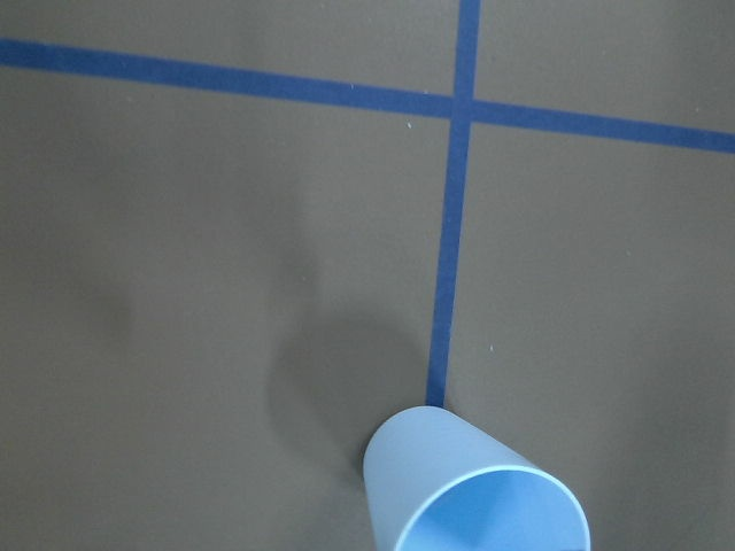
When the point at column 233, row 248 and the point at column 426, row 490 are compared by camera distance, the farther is the point at column 233, row 248.
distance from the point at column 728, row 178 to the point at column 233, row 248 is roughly 0.26 metres
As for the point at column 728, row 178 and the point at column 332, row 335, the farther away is the point at column 728, row 178.
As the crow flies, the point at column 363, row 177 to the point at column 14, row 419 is 0.18 metres.
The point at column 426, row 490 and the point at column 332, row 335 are 0.09 metres apart.
